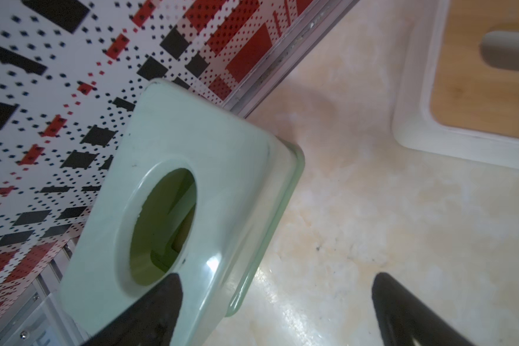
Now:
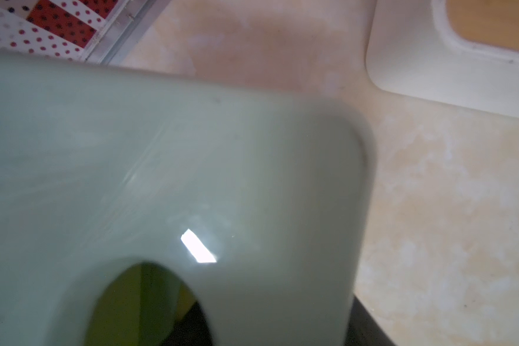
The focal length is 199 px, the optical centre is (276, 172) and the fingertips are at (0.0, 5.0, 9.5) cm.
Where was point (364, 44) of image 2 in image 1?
[390, 118]
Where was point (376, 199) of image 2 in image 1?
[403, 227]
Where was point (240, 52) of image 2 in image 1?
[306, 122]
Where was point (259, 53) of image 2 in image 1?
[318, 123]
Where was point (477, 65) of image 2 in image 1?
[456, 137]
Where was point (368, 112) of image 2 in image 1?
[396, 161]
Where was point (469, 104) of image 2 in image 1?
[476, 158]
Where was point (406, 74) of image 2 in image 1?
[415, 139]
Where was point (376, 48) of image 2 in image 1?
[396, 121]
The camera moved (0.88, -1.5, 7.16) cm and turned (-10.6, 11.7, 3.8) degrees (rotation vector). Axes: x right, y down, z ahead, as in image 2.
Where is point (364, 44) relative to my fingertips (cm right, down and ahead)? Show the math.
In image 1: (390, 118)
Lens distortion: small, but non-square pixels can throw off triangulation
Depth ~ 13.5 cm
Right of the camera ~ 6.0 cm
Down from the camera ~ -8.2 cm
From the fingertips = (right, down, depth) - fingertips = (6.0, -8.2, 13.5) - (0.0, 5.0, 9.5) = (6.0, -13.2, 4.0) cm
Would closing now pinch that exact spot? no
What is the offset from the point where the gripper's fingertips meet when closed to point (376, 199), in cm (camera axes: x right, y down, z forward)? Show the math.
In image 1: (403, 227)
Lens distortion: small
Corrected for the turn = (403, 227) rotated by (10.6, -11.7, -3.8) degrees = (351, 179)
Disparity in x = 351 - 376 = -25 px
Pixels from centre = 351 - 276 = 75 px
Depth = (focal length * move right - pixels from centre * move ahead) / disparity = (199 * 0.88 - 75 * 7.16) / (-25) = (175.12 - 537) / (-25) = -361.88 / (-25) = 14.5 cm
Right of the camera ~ 7.3 cm
Down from the camera ~ 1.8 cm
From the fingertips = (right, down, depth) - fingertips = (7.3, 1.8, 14.5) - (0.0, 5.0, 9.5) = (7.3, -3.2, 5.0) cm
Would closing now pinch that exact spot? no
